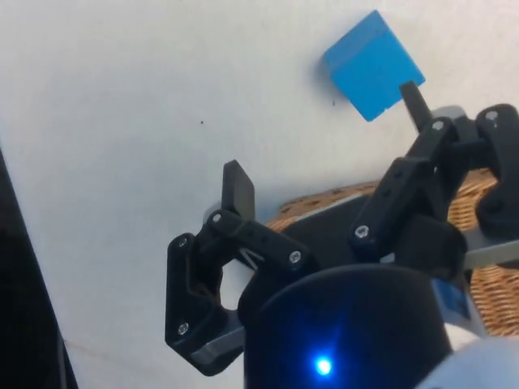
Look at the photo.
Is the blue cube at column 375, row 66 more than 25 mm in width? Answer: yes
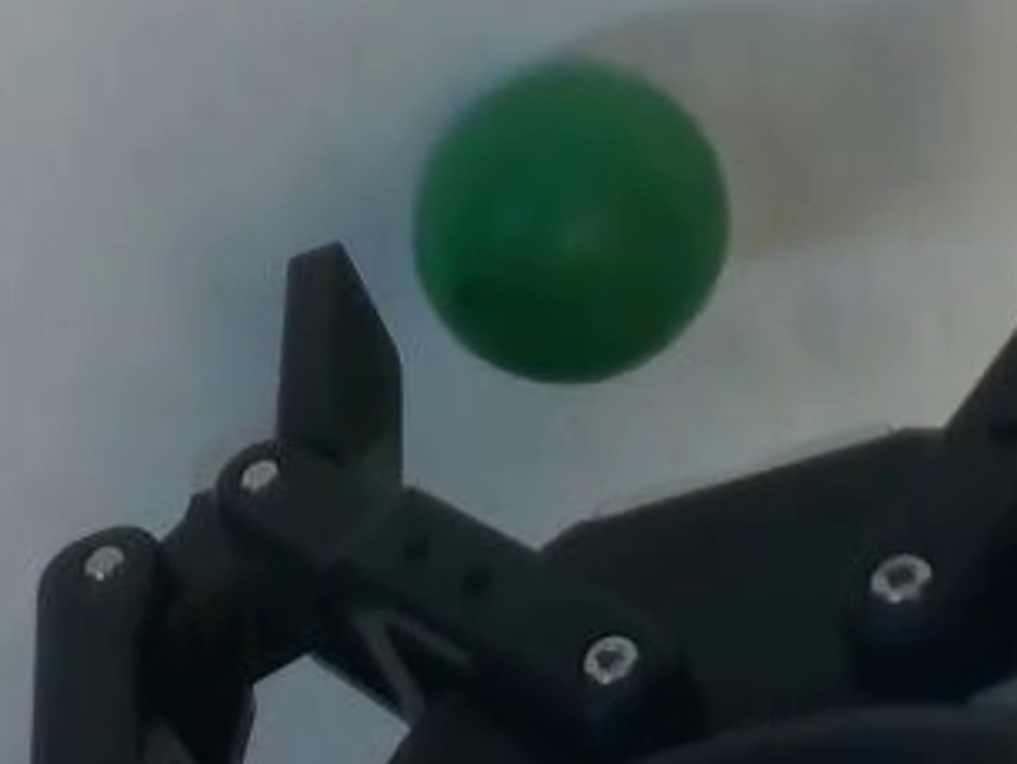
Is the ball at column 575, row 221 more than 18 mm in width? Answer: yes
